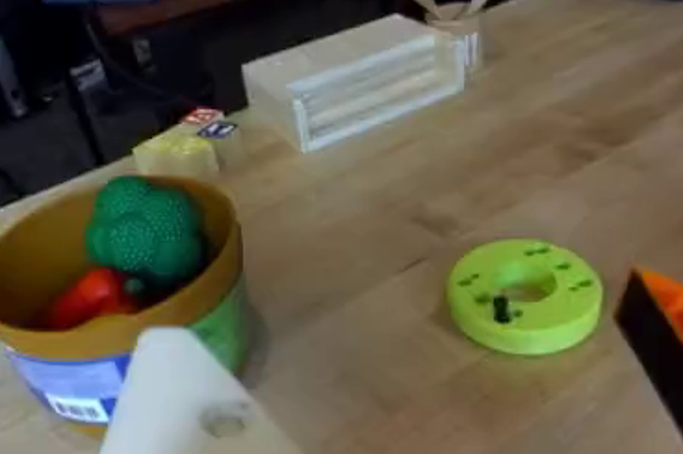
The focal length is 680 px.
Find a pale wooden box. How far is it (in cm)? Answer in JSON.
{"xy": [335, 86], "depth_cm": 63.9}
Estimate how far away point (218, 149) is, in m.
0.612
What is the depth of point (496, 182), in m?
0.540
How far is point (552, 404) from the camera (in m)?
0.360
